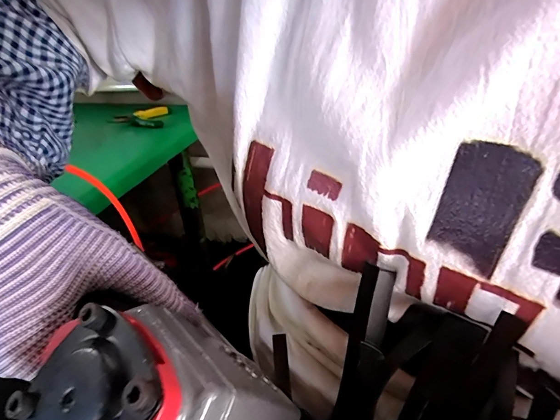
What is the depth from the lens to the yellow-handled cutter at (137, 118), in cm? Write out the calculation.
Edges: (111, 122), (169, 112)
Physical size parallel to the image plane: about 13.9 cm
Apparent size = sqrt((169 - 111)^2 + (122 - 112)^2) = 59 px
Focal length: about 360 px
Depth = focal length * physical size / apparent size = 360 * 13.9 / 59 = 84.8 cm
